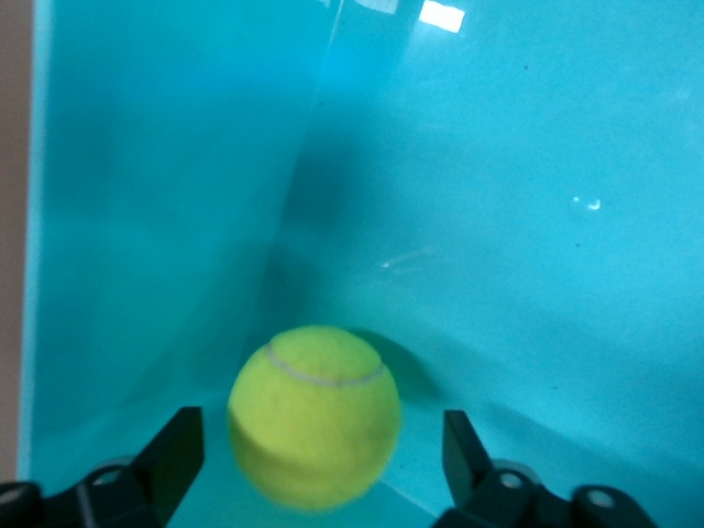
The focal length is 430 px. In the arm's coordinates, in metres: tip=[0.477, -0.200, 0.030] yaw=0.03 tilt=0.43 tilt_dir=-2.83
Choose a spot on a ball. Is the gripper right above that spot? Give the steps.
Ball: pixel (314, 406)
Spot straight below the gripper: (326, 420)
Error right in the image ≈ 0.003 m
Error up in the image ≈ 0.016 m
Image right, in the arm's axes = (cos(yaw), sin(yaw)) = (cos(0.03), sin(0.03)) = (1.000, 0.030)
Image up, in the arm's axes = (-sin(yaw), cos(yaw)) = (-0.030, 1.000)
Move = error right × image right + error up × image up = 0.003 × (1.000, 0.030) + 0.016 × (-0.030, 1.000) = (0.003, 0.016) m
New position = tip + move = (0.477, -0.200) + (0.003, 0.016) = (0.480, -0.184) m
Distance to move = √(0.003² + 0.016²) = 0.016 m
Lined up (within 0.02 m)? 0.016 < 0.02, so yes
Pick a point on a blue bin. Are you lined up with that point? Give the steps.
Blue bin: pixel (460, 182)
Spot straight below the gripper: (326, 420)
Error right in the image ≈ 0.042 m
Error up in the image ≈ 0.089 m
Image right, in the arm's axes = (cos(yaw), sin(yaw)) = (cos(0.03), sin(0.03)) = (1.000, 0.030)
Image up, in the arm's axes = (-sin(yaw), cos(yaw)) = (-0.030, 1.000)
Move = error right × image right + error up × image up = 0.042 × (1.000, 0.030) + 0.089 × (-0.030, 1.000) = (0.039, 0.090) m
New position = tip + move = (0.477, -0.200) + (0.039, 0.090) = (0.516, -0.110) m
Distance to move = √(0.039² + 0.090²) = 0.098 m
Lined up (within 0.02 m)? 0.098 ≥ 0.02, so no
